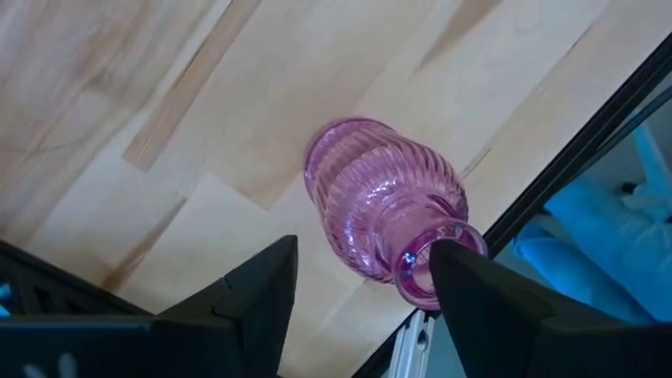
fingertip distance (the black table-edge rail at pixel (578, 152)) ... 22 cm
